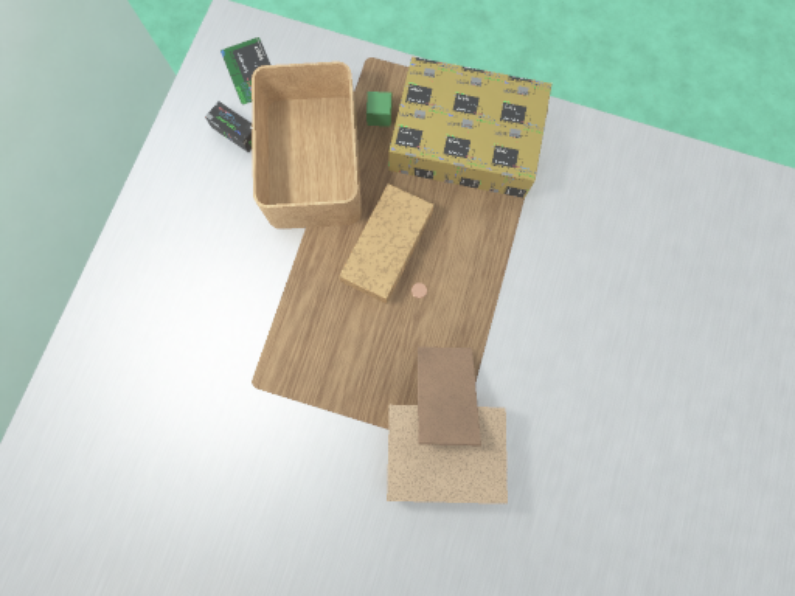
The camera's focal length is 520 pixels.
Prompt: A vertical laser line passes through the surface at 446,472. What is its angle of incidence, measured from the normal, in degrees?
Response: approximately 0 degrees

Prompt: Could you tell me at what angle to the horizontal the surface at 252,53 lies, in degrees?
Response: approximately 0 degrees

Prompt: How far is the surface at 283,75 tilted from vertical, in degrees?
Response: approximately 1 degree

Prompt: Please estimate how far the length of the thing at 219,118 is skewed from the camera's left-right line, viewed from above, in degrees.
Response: approximately 35 degrees

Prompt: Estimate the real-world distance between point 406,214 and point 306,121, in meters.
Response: approximately 0.18 m

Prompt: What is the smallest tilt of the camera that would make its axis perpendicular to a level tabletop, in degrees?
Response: approximately 12 degrees

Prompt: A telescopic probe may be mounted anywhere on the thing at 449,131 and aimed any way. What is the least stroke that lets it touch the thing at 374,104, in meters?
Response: approximately 0.01 m

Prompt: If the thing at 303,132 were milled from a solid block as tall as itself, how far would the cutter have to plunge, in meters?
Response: approximately 0.06 m

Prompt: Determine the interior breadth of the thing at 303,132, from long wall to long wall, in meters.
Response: approximately 0.11 m

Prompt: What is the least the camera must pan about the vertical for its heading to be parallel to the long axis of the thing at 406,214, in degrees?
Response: approximately 25 degrees

